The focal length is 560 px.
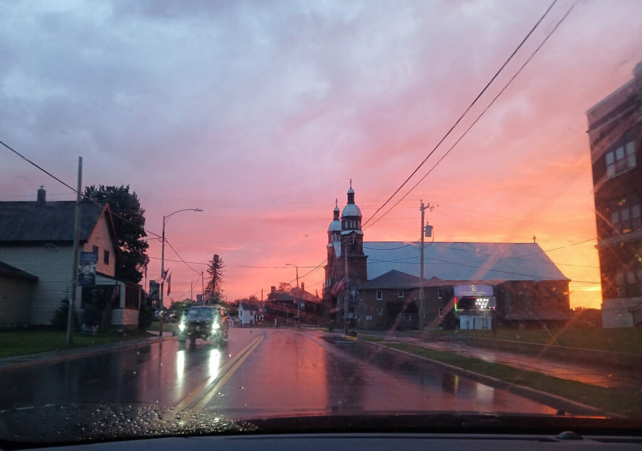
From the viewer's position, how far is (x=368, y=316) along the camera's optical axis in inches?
2596

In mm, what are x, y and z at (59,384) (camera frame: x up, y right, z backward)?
(-3552, -5813, -12508)

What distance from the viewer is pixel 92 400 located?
9.77 metres

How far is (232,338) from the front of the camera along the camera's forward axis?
35.5 meters

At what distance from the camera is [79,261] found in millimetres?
25125

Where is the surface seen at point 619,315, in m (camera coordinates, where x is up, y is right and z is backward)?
(-4.39, 14.56, -27.39)

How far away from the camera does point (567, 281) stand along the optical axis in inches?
2530

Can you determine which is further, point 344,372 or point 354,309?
point 354,309

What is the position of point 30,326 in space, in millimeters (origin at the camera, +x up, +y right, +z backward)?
(-6133, -17600, -34031)

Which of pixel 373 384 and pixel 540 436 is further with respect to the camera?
pixel 373 384

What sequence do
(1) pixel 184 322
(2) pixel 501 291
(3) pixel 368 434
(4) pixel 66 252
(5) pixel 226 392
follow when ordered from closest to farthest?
(3) pixel 368 434 → (5) pixel 226 392 → (1) pixel 184 322 → (4) pixel 66 252 → (2) pixel 501 291

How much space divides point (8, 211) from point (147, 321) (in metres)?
13.7

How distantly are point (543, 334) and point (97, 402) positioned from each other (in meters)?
25.2

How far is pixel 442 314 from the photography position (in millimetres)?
63531

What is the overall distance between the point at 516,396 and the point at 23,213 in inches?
1413

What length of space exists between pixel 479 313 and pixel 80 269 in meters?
36.7

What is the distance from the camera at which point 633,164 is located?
25938 mm

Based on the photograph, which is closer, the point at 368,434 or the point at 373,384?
the point at 368,434

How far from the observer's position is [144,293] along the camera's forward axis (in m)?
50.2

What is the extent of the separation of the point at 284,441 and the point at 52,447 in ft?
5.77

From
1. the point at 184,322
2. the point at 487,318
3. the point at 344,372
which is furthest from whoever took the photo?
the point at 487,318

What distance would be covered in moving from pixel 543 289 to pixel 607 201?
123 feet

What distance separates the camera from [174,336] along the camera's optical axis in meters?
42.0
